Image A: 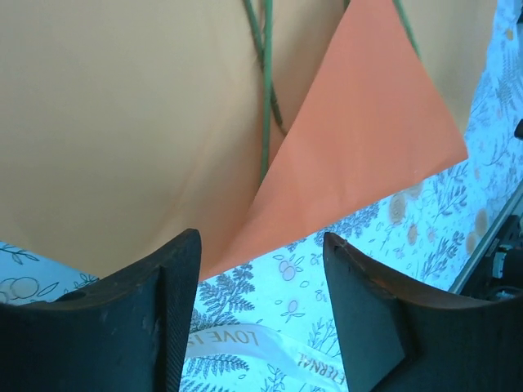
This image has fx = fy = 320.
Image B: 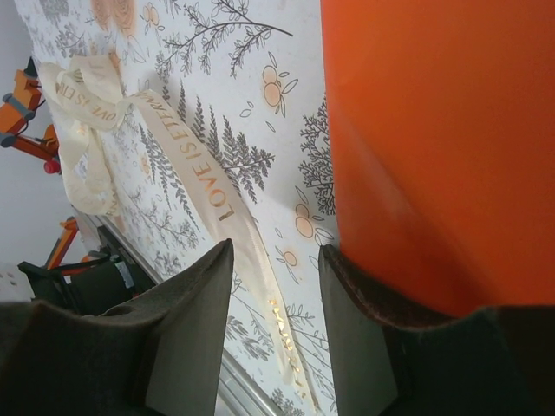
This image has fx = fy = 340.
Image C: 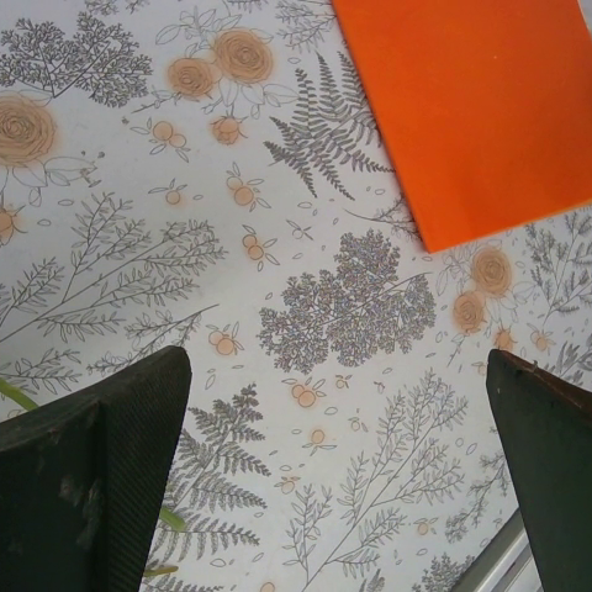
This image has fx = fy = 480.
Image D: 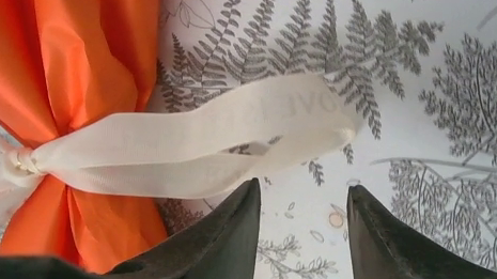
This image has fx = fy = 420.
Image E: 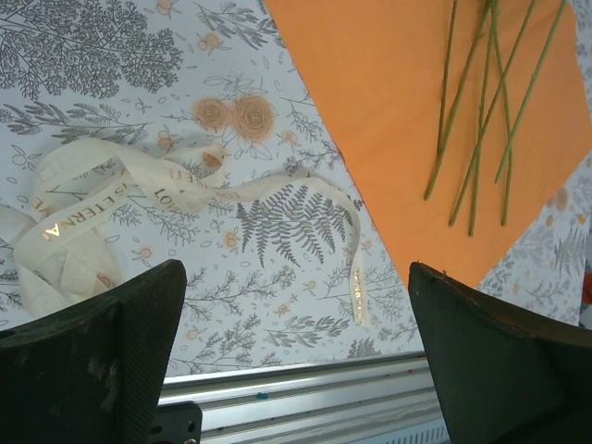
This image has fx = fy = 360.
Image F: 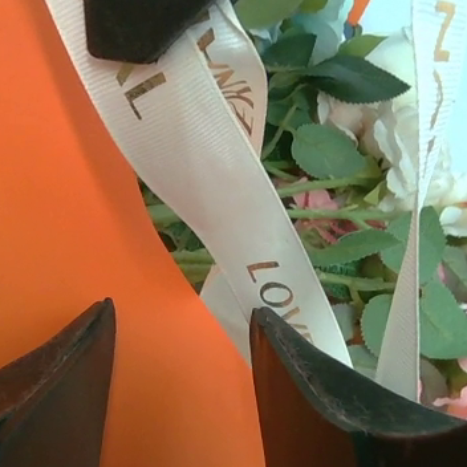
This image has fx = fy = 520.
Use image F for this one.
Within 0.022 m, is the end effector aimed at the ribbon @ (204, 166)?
no

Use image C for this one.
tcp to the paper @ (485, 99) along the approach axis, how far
~0.303 m

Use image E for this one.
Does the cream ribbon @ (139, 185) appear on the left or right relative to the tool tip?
left

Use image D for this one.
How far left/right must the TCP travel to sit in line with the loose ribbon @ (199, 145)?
0.044 m to the left

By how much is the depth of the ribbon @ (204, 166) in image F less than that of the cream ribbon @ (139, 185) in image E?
0.160 m

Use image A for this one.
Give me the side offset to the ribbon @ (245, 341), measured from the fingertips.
0.009 m to the left

